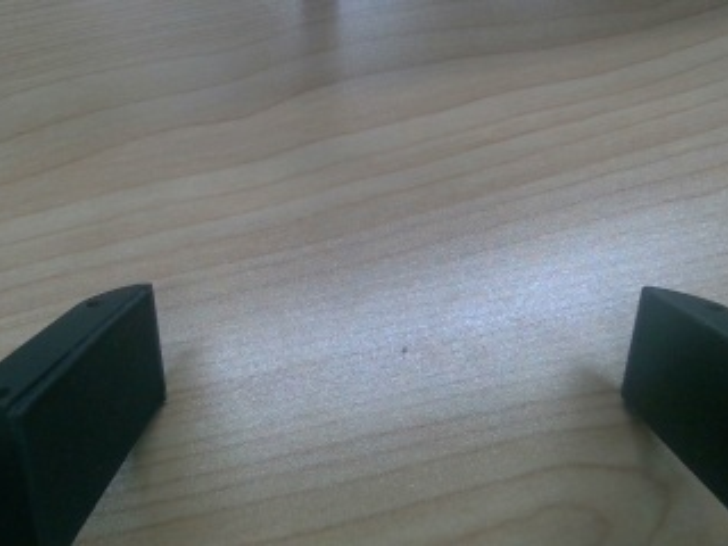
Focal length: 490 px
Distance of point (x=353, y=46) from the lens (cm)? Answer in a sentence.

The range from the camera to point (x=353, y=46) is 14.3 cm.

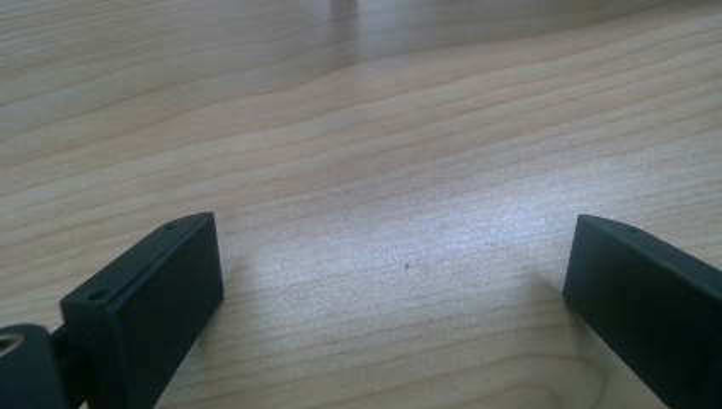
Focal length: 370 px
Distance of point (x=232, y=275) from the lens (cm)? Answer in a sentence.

The range from the camera to point (x=232, y=275) is 10.1 cm.

